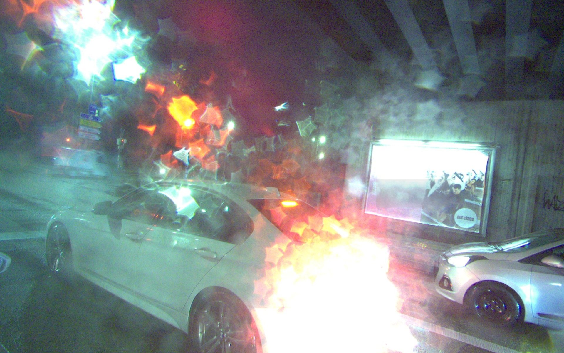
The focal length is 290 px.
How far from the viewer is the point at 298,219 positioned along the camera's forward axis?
2930mm

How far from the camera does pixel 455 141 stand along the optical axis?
29.7 feet

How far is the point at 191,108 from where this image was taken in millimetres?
60074

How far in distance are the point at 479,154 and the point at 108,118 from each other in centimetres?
2730

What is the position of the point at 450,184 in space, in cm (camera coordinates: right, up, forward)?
(552, 2, 955)

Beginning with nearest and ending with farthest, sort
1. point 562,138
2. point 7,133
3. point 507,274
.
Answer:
point 507,274 → point 562,138 → point 7,133

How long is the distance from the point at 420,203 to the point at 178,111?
62296 millimetres

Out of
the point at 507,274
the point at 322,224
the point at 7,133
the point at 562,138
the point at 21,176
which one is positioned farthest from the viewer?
the point at 7,133

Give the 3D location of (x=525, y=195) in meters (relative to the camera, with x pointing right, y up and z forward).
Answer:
(7.28, -0.31, 8.70)

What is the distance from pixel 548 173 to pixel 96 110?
29.3 metres

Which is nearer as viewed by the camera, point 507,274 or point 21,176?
point 507,274

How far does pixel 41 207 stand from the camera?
7.91 metres

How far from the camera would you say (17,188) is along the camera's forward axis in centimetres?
1094

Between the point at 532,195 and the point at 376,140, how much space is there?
4789mm

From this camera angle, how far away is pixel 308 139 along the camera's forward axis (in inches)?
1411

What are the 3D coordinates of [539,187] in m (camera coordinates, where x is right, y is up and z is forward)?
(7.51, -0.09, 8.49)

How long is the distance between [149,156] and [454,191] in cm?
4970

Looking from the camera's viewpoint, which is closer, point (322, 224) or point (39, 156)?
point (322, 224)

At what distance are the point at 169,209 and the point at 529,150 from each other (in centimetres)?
1018

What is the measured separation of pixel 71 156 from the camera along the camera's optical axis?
1804 centimetres

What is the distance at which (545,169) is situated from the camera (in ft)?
27.8

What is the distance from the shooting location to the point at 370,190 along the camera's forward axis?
1078cm

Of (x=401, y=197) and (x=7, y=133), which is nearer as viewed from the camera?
(x=401, y=197)
